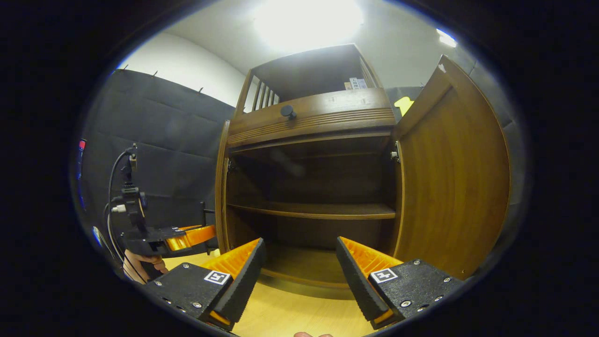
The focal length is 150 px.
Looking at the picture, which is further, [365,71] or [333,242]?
[333,242]

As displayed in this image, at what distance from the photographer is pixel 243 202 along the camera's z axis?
577 millimetres

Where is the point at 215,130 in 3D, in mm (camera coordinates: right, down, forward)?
(-789, -442, 1192)

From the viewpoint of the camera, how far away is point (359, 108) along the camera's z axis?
34.8cm

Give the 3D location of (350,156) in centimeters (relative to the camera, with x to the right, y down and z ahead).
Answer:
(22.5, -8.2, 64.9)

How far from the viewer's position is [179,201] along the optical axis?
83.4 centimetres

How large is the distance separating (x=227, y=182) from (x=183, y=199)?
0.742 metres

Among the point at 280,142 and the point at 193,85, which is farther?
the point at 193,85

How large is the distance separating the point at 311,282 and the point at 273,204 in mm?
371

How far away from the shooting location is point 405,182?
0.262m

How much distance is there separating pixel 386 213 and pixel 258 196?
1.781 feet

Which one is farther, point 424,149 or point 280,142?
point 280,142

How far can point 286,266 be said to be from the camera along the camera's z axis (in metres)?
0.469

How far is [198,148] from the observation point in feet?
3.385

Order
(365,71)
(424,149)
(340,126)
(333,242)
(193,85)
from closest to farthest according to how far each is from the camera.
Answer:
(424,149), (340,126), (365,71), (333,242), (193,85)

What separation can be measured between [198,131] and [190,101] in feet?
1.182

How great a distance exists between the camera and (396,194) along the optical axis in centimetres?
31.7

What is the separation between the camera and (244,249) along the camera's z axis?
0.118 meters

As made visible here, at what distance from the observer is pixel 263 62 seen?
1.581 metres

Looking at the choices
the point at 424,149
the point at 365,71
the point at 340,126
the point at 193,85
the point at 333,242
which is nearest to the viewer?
the point at 424,149

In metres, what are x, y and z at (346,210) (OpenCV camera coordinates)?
(0.130, 0.124, 0.399)

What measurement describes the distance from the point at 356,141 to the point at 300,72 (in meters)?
0.653

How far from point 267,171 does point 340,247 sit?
0.654 meters
